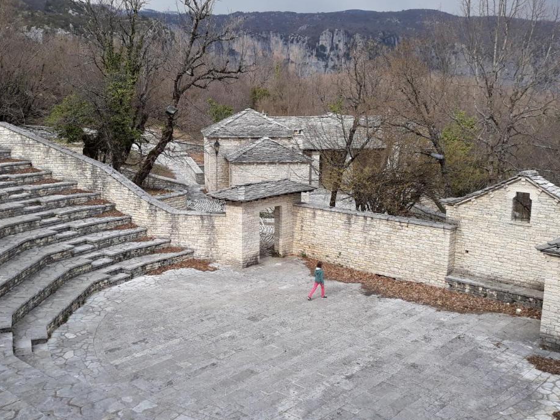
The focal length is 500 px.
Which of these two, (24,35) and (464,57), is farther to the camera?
(24,35)

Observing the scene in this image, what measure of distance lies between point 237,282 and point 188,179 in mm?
16233

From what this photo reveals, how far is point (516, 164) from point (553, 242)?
40.0 ft

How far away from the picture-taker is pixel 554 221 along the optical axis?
36.2 ft

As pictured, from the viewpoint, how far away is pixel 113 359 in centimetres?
806

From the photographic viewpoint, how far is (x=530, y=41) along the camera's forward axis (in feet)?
59.2

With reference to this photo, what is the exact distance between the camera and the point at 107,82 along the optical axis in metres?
16.7

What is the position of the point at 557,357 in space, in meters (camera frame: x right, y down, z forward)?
(4.76, 2.54, 8.88)

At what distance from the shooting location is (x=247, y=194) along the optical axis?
13077mm

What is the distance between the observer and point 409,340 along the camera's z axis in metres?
9.33

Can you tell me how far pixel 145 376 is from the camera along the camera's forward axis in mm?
7536

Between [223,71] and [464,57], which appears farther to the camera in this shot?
[464,57]

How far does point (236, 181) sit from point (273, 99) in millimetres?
33014

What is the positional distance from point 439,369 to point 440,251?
453cm

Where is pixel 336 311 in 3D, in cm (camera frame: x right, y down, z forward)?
(119, 214, 1068)

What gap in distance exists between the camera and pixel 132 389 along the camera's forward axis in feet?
23.5

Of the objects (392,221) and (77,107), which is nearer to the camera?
(392,221)

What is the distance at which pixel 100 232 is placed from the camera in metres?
13.6

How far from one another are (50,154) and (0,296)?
7.51m

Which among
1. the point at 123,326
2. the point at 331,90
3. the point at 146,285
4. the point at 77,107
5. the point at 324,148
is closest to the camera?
the point at 123,326

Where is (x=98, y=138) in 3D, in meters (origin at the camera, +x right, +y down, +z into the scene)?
(-6.52, -2.58, 17.72)

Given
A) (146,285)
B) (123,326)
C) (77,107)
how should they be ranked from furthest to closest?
(77,107)
(146,285)
(123,326)

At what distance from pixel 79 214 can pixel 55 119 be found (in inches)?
189
